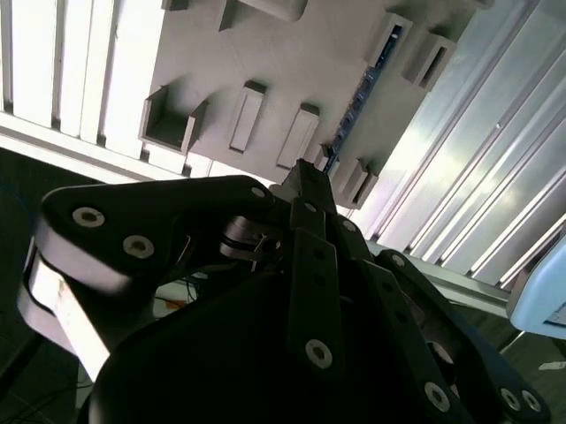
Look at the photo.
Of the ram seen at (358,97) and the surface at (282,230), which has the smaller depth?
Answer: The surface at (282,230) is the nearer one.
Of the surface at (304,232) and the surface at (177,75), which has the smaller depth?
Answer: The surface at (304,232) is the nearer one.
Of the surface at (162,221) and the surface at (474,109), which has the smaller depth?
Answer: The surface at (162,221) is the nearer one.
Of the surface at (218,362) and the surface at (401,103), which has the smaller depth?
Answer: The surface at (218,362) is the nearer one.
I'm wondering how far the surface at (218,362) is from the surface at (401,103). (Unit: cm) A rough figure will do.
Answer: Looks like 27cm.
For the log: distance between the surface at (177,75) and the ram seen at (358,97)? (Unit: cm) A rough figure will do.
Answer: About 14cm apart.
